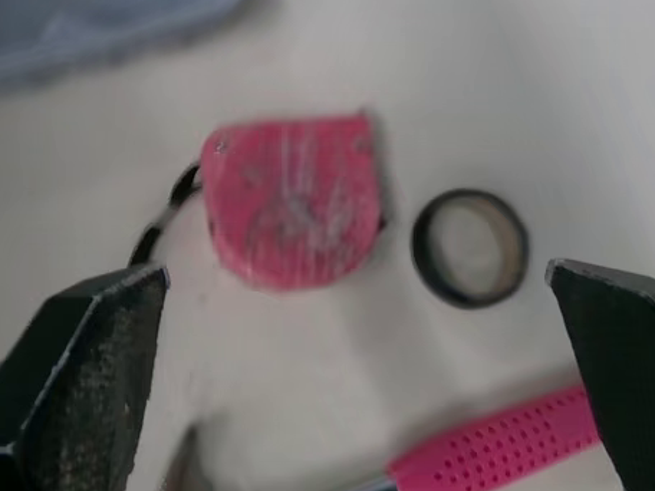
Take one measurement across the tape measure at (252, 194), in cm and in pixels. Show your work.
Physical size ≈ 5.7 cm
Opposite edges: (247, 122), (260, 288)
Size in pixels = sqrt((260 - 247)^2 + (288 - 122)^2) = 167 px
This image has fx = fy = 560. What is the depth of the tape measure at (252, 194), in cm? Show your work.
Distance = focal length * physical size / size in pixels = 560 * 5.7 / 167 = 19.1 cm
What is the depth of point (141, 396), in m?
0.09
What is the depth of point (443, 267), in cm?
20.1
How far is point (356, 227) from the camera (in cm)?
19.1
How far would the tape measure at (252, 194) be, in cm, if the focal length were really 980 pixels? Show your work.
Distance = focal length * physical size / size in pixels = 980 * 5.7 / 167 = 33.4 cm
